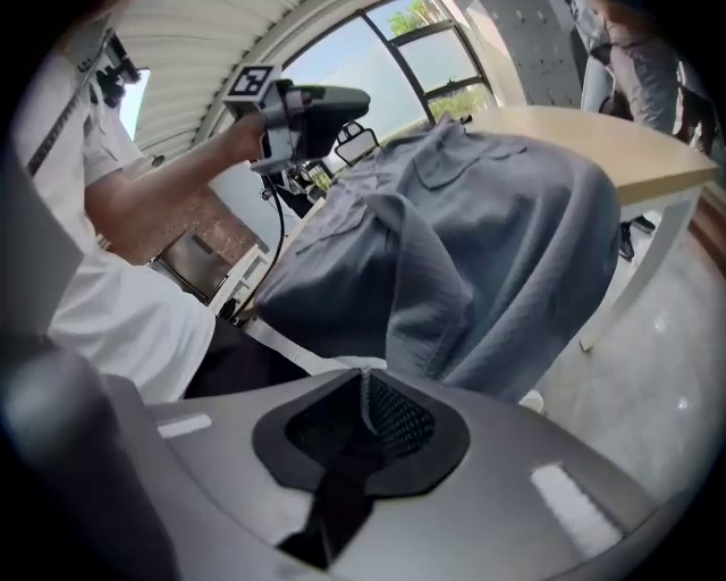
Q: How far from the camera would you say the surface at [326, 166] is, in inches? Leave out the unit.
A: 90.3
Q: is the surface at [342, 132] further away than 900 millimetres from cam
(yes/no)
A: Yes.
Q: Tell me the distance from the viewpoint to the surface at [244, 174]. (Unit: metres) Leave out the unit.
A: 2.175
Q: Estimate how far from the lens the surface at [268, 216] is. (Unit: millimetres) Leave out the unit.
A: 2775
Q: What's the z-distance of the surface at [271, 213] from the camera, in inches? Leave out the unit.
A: 107.7
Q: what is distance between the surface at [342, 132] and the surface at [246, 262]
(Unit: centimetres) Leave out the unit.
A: 174.6
